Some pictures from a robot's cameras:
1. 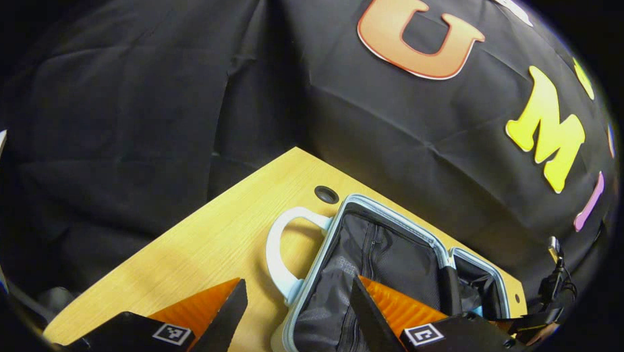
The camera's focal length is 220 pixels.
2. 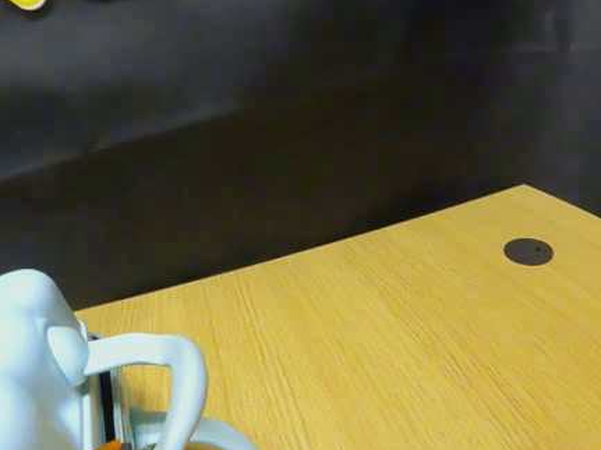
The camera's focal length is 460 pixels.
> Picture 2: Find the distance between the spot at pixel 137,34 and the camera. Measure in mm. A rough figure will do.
327
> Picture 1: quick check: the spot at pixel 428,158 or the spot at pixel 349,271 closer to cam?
spot at pixel 349,271
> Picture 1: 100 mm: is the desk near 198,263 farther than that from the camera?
Yes
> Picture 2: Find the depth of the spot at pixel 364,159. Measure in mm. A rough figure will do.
440
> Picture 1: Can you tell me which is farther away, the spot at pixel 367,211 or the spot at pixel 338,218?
spot at pixel 367,211
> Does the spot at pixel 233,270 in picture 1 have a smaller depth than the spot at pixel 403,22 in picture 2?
Yes
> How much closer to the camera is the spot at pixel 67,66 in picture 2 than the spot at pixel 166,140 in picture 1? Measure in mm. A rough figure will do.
114
